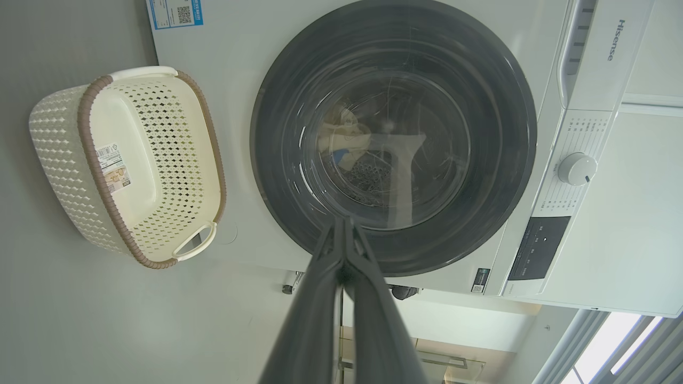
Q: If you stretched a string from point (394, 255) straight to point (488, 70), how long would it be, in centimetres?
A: 35.1 centimetres.
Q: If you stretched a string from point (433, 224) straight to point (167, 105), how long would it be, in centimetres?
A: 52.9 centimetres.
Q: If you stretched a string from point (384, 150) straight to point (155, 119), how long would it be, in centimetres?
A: 43.6 centimetres.
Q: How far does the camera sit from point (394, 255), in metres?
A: 0.506 metres.
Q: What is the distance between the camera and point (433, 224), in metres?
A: 0.482 metres.
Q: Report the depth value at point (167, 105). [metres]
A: 0.451 metres.
